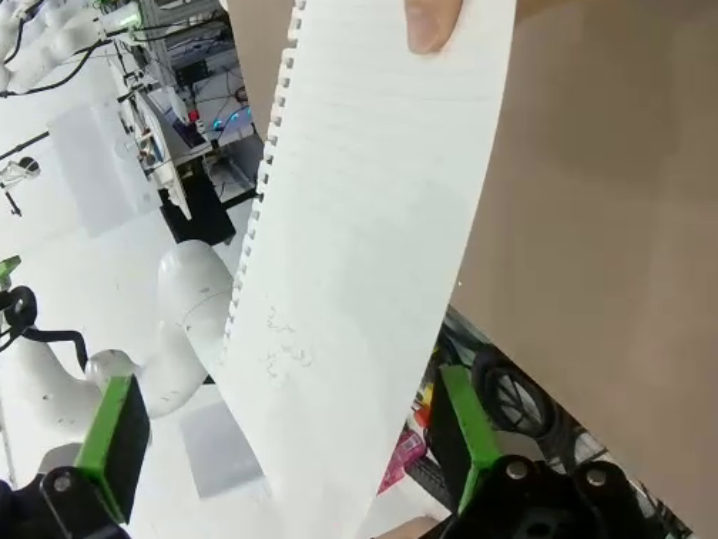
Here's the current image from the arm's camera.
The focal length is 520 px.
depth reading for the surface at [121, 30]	187.5 centimeters
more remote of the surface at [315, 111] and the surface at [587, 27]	The surface at [587, 27]
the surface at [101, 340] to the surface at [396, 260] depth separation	274.7 centimeters
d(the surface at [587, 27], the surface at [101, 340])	320.8 centimeters
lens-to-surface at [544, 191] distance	35.9 centimeters
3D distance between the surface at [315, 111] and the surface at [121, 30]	216.3 centimeters
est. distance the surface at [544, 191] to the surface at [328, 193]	22.6 centimeters
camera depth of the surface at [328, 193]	18.9 centimeters
